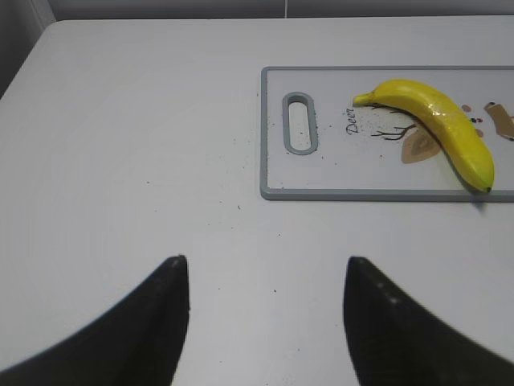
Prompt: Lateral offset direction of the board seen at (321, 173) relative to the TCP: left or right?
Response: right

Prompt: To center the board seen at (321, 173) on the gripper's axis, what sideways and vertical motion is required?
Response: right: 65 mm and down: 71 mm

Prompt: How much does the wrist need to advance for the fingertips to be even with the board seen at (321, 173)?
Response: 310 mm

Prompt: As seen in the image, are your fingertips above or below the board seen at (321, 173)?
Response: below

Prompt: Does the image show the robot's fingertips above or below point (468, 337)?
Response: above

